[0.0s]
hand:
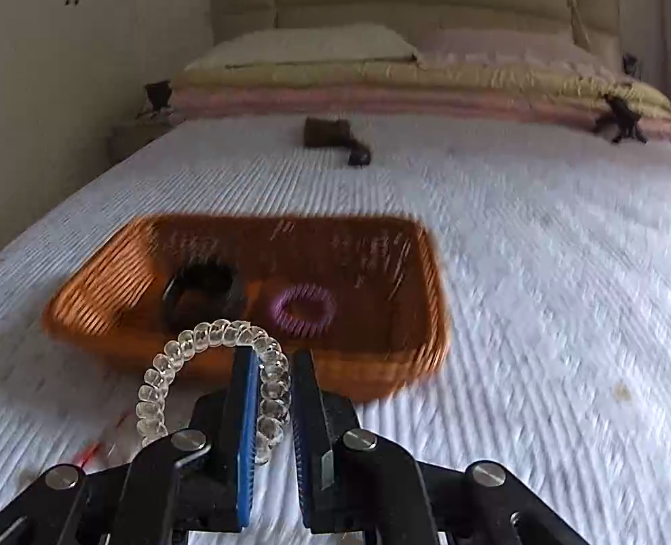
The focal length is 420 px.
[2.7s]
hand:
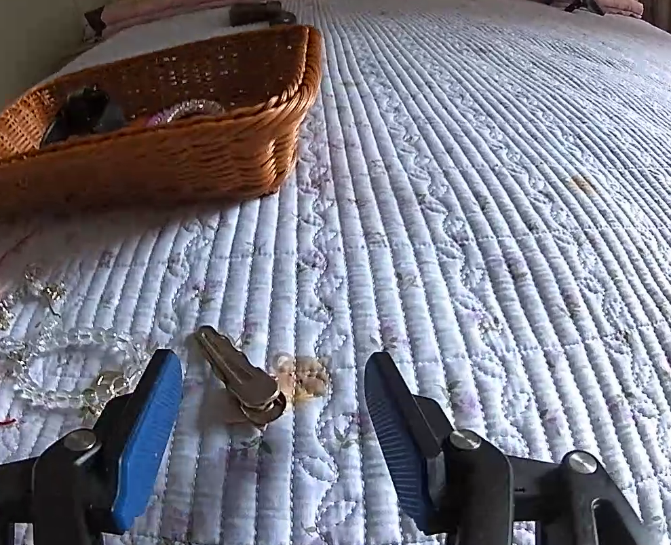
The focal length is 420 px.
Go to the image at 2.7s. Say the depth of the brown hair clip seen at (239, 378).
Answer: 14.1 centimeters or so.
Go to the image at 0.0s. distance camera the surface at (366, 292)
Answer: Close to 37.5 centimeters.
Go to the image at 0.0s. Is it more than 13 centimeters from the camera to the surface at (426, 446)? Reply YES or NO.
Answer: YES
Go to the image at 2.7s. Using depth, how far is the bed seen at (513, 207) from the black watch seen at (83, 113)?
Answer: Somewhere around 30.3 centimeters.
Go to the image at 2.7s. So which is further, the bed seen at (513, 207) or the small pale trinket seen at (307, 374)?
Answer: It's the bed.
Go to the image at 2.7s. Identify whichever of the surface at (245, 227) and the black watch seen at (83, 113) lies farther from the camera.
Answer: Looks like the black watch seen at (83, 113).
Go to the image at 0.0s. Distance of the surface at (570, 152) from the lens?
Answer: 82.5 centimeters or so.
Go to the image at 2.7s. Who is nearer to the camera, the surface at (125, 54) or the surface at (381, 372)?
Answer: The closer one is the surface at (381, 372).
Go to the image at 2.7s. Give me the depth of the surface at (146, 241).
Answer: It's about 21.2 centimeters away.
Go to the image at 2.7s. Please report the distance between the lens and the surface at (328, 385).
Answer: I'd say 14.8 centimeters.
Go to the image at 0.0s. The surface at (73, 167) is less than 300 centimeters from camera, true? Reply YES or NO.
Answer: YES
